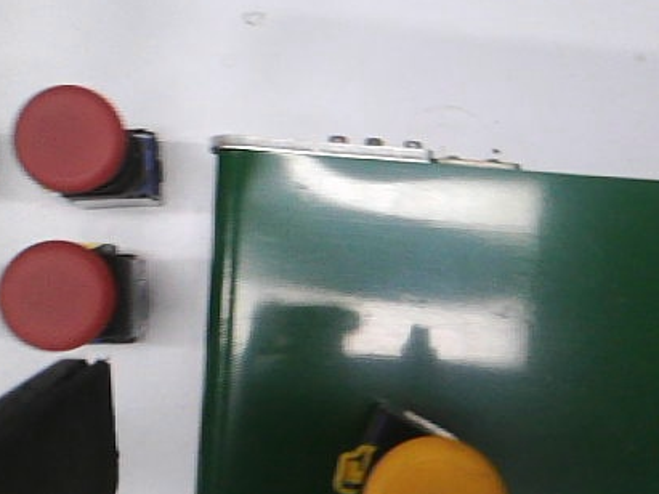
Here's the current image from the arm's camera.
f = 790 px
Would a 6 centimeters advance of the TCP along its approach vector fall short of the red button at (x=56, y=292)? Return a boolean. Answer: true
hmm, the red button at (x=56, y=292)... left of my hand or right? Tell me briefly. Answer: From what I can see, left.
